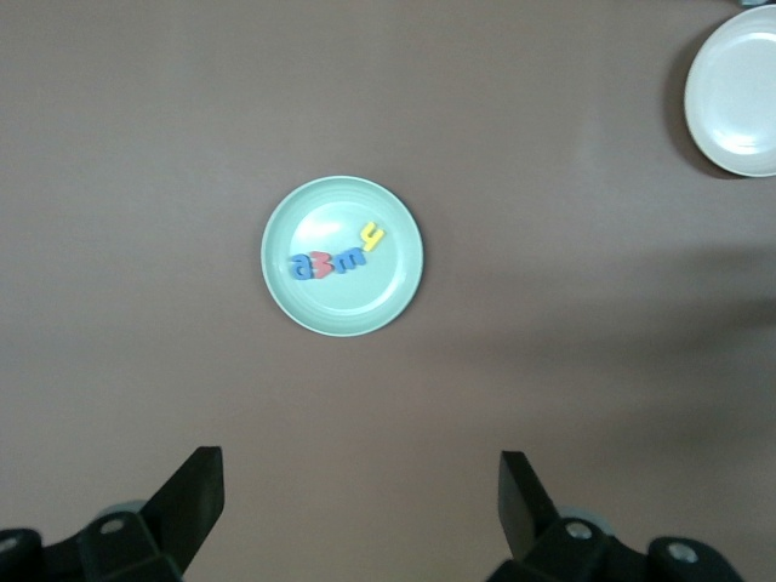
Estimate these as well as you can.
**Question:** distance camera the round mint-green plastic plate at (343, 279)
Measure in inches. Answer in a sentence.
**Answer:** The z-distance from the camera to the round mint-green plastic plate at (343, 279) is 23.9 in.

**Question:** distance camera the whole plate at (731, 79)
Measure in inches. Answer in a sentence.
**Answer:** The z-distance from the camera to the whole plate at (731, 79) is 22.9 in.

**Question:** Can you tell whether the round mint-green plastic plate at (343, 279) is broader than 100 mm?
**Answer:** yes

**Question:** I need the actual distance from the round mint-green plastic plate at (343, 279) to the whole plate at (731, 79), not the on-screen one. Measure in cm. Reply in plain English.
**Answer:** Straight-line distance, the round mint-green plastic plate at (343, 279) to the whole plate at (731, 79): 54.6 cm.

